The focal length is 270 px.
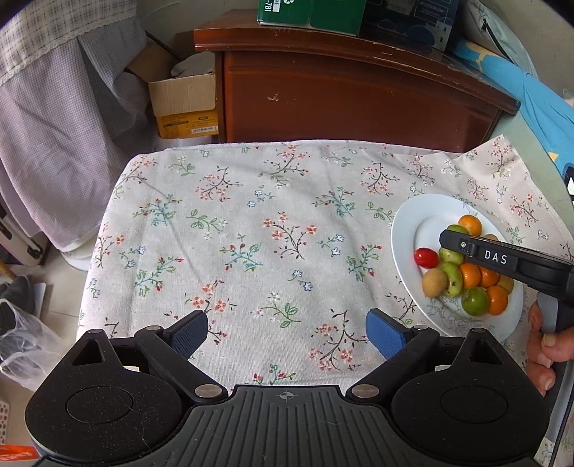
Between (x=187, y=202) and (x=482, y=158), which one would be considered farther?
(x=482, y=158)

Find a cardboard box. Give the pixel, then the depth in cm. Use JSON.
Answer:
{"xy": [184, 103], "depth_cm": 40.2}

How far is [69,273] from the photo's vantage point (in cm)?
54.4

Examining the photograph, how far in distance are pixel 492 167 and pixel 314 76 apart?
325 mm

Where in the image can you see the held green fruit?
(457,229)

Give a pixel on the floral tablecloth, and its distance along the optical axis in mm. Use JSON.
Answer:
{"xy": [251, 234], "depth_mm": 267}

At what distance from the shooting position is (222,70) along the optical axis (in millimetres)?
271

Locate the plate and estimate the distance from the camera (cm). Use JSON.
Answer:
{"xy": [405, 230], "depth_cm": 27.6}

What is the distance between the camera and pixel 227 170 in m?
0.314

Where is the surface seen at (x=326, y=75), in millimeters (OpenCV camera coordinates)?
(48, -212, 279)

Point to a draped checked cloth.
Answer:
(53,107)

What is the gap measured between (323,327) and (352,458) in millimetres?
185

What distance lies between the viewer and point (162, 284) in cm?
22.5

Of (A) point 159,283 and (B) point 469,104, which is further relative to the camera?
(B) point 469,104

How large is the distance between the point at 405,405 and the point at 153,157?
1.200 feet

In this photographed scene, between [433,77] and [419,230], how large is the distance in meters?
0.206

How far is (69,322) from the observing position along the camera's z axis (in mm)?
473

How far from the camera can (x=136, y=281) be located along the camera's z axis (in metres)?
0.222

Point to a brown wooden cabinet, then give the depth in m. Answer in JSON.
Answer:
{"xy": [358, 93], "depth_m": 0.301}

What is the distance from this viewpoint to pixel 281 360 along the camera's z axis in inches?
7.93

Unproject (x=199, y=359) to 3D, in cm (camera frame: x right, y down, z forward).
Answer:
(-7.1, 8.8, 19.4)

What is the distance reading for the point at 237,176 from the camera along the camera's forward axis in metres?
0.311

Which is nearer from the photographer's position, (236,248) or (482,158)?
(236,248)
